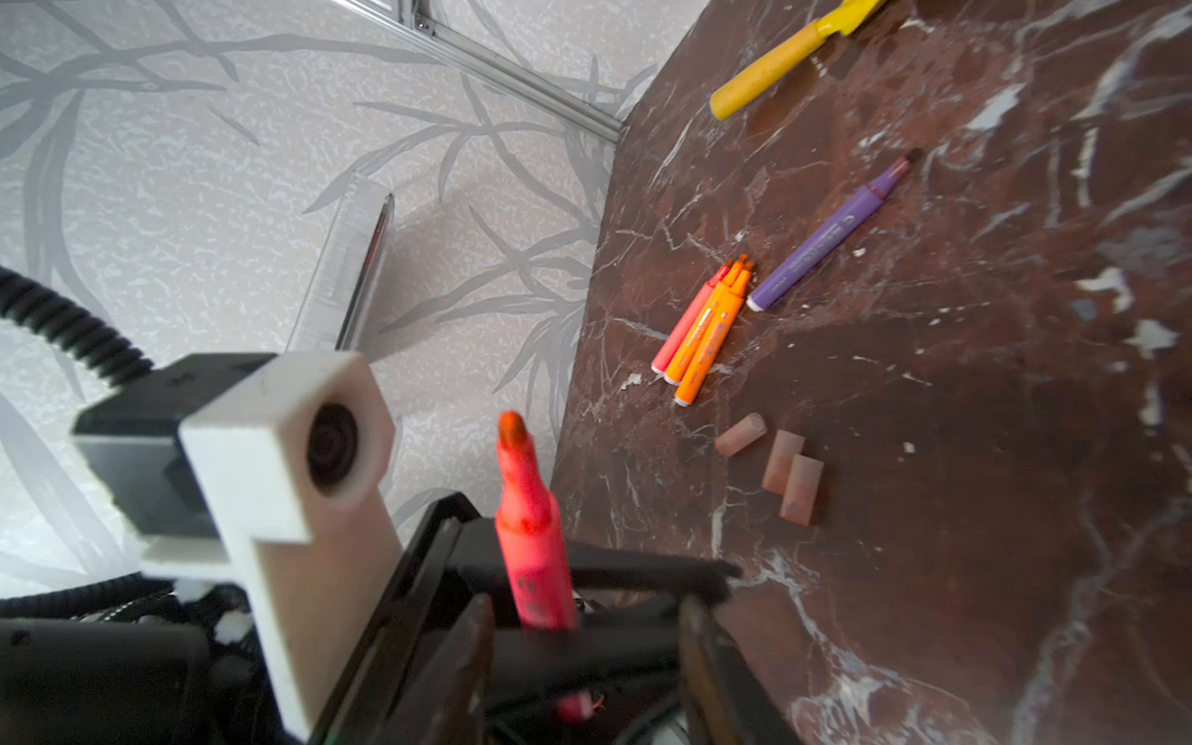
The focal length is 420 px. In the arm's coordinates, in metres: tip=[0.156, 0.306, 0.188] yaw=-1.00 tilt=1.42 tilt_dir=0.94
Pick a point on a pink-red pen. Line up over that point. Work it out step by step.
Pink-red pen: pixel (534, 516)
Where the gripper would land: (1037, 662)
Offset right in the image: about 0.009 m (measured in the arm's xy plane; from this camera angle, the point appears left of the landing spot)
Offset up in the image: about 0.016 m
Image right, in the arm's axes = (cos(yaw), sin(yaw)) = (cos(-1.00), sin(-1.00)) = (0.540, -0.841)
Image up, in the arm's axes = (-sin(yaw), cos(yaw)) = (0.841, 0.540)
Move = offset right * image right + offset up * image up = 0.009 * (0.540, -0.841) + 0.016 * (0.841, 0.540) = (0.018, 0.001) m
Target = tip + move = (0.156, 0.306) + (0.018, 0.001) = (0.174, 0.307) m
Length of the move = sqrt(0.018^2 + 0.001^2) = 0.018 m
Already lined up (within 0.02 m)? 0.018 < 0.02, so yes
